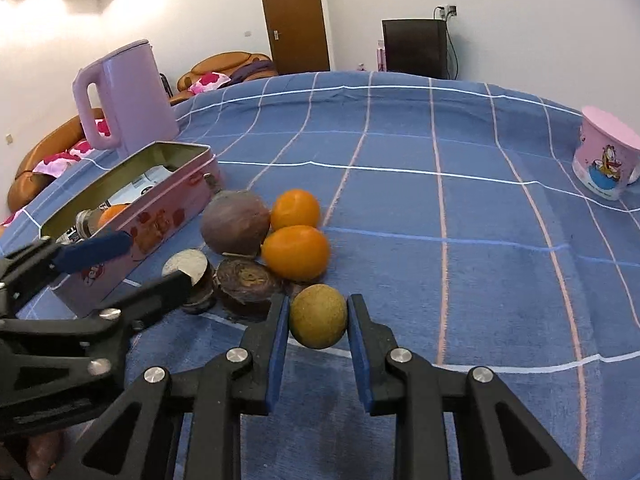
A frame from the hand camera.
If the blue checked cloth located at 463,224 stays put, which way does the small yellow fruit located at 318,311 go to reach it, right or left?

right

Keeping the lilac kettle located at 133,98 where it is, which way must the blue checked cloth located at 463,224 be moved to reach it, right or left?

left

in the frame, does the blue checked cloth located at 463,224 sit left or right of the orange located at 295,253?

right

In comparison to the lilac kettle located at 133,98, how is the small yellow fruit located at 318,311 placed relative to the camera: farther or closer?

closer

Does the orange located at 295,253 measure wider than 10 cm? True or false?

false

